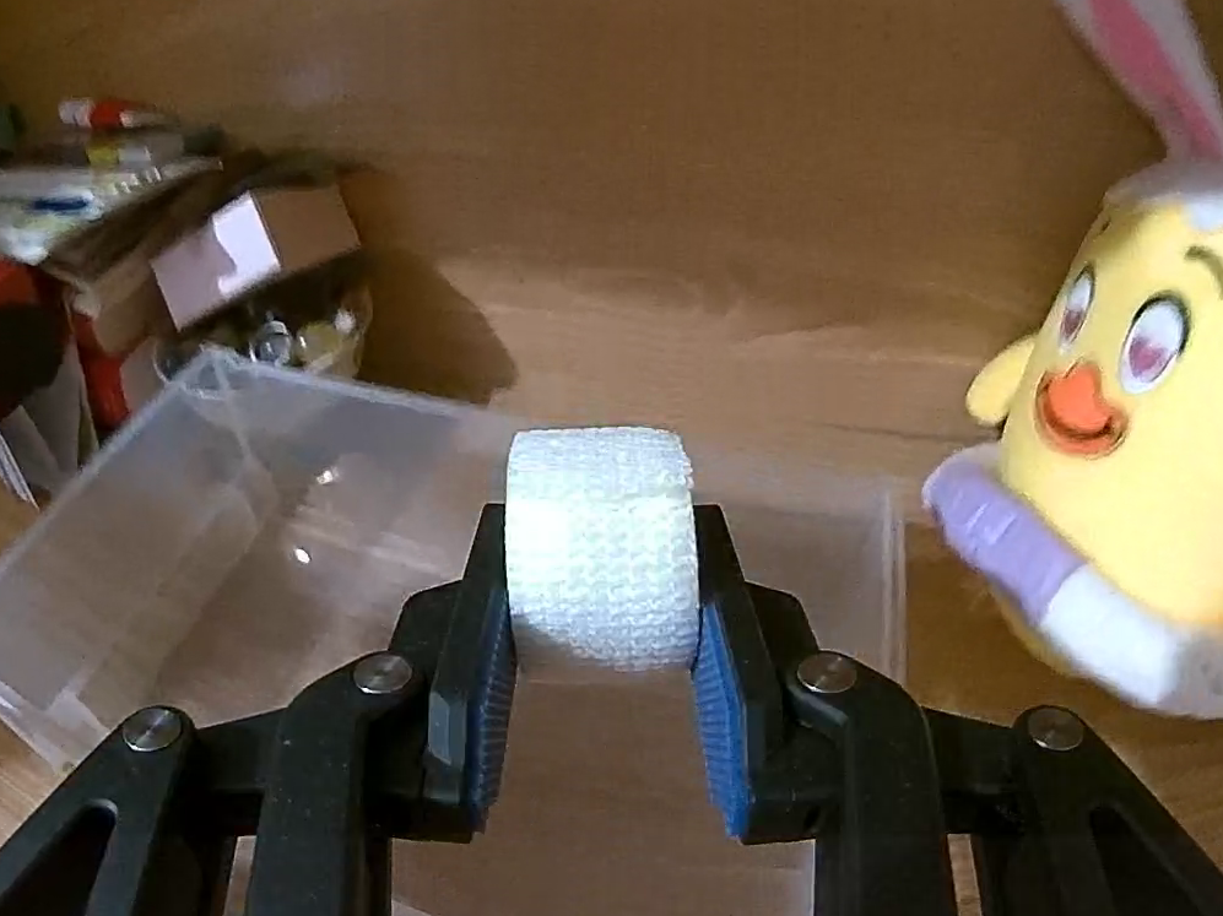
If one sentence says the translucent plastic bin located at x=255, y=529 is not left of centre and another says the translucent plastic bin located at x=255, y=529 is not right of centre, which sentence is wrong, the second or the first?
the first

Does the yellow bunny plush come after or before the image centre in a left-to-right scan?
after

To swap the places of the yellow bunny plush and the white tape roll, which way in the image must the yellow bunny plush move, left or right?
left

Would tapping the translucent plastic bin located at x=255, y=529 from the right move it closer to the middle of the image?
no

